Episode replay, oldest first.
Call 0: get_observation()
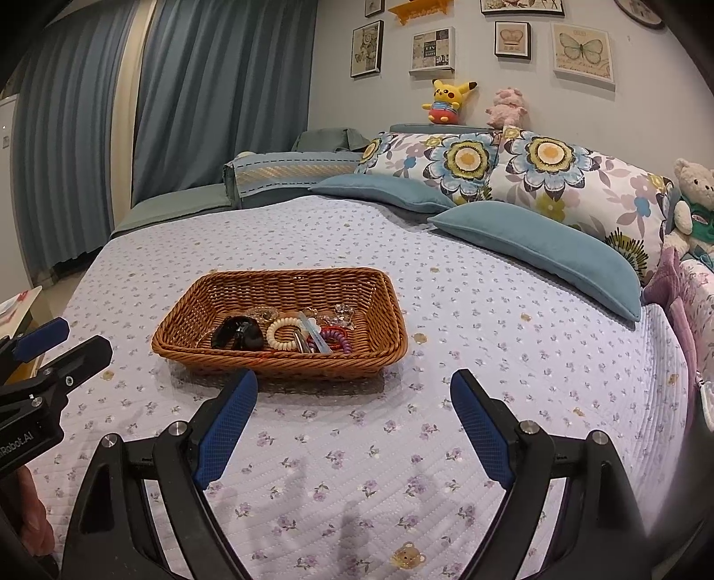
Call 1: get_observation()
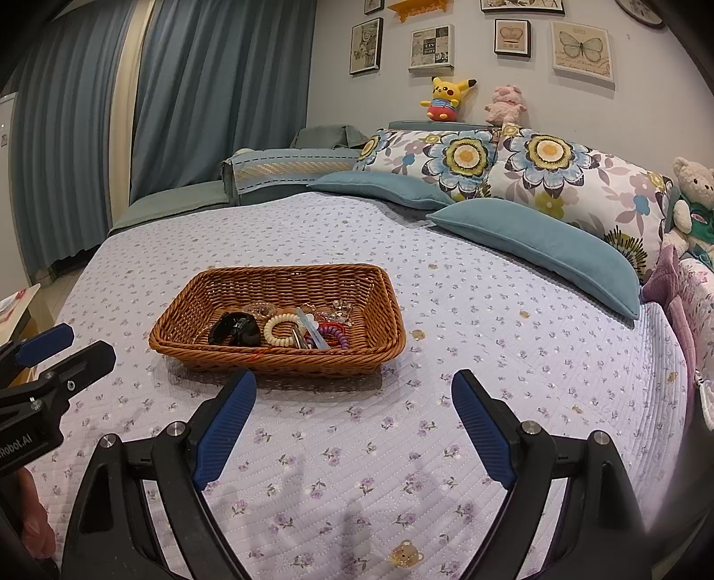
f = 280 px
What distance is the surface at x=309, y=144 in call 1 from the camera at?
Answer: 191.7cm
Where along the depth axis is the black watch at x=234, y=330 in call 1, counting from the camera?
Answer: 27.7cm
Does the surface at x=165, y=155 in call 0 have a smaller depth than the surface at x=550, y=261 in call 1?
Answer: no
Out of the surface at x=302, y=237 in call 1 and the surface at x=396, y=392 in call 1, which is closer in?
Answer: the surface at x=396, y=392 in call 1
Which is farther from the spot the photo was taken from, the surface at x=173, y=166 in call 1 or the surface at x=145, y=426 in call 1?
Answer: the surface at x=173, y=166 in call 1
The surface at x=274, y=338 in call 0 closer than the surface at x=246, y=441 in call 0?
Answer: no
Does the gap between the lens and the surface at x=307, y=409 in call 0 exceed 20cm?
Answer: yes
